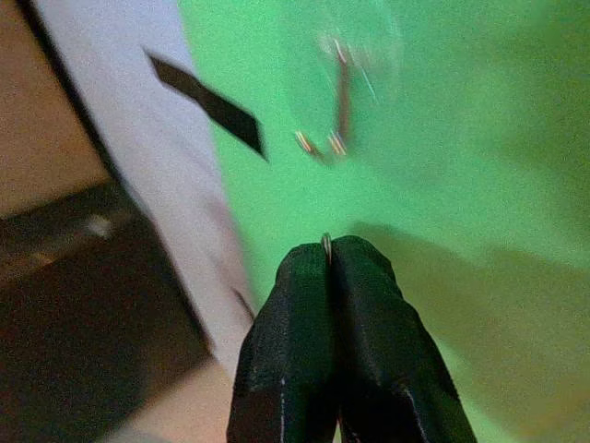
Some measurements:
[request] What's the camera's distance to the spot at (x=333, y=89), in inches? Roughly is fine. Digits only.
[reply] 4
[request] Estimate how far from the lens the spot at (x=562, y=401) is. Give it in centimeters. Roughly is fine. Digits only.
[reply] 9
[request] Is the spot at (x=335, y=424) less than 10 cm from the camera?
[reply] Yes.
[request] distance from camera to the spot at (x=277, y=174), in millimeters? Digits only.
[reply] 150
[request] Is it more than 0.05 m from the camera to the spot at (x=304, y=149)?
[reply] Yes.
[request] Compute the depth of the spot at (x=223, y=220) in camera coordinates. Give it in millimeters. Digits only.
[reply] 249
